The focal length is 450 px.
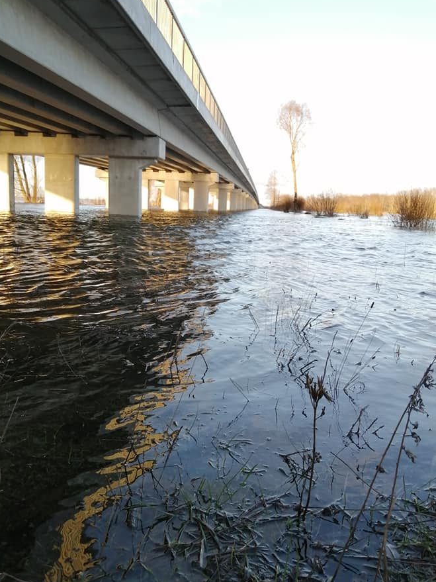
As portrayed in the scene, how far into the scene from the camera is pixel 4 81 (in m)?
12.3

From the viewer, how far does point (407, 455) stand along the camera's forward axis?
2.45 metres

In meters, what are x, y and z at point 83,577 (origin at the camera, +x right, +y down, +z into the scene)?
(-0.45, 0.96, 1.53)

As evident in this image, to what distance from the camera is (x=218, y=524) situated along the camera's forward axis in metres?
1.81

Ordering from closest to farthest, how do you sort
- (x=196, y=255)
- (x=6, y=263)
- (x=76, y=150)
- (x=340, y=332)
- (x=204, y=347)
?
(x=204, y=347), (x=340, y=332), (x=6, y=263), (x=196, y=255), (x=76, y=150)

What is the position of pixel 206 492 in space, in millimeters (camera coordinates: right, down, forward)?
(-50, 895, 2010)

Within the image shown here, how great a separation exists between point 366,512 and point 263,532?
0.48 meters

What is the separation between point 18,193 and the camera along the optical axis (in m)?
57.3

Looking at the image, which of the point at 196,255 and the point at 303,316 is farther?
the point at 196,255

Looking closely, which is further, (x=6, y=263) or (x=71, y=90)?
(x=71, y=90)

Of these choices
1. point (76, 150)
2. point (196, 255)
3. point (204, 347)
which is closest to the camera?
point (204, 347)

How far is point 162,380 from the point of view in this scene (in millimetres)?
3273

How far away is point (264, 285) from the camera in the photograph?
24.2ft

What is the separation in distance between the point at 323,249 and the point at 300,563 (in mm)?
12899

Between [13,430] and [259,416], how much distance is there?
4.62ft

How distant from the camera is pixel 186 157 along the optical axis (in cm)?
3051

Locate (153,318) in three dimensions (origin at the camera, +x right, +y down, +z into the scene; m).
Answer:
(-0.70, 0.29, 4.92)

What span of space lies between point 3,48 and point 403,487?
1040cm

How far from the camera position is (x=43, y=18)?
9.91 meters

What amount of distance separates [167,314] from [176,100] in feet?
49.8

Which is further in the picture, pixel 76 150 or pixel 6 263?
pixel 76 150

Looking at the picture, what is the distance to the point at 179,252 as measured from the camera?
11.0m

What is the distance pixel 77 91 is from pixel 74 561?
539 inches
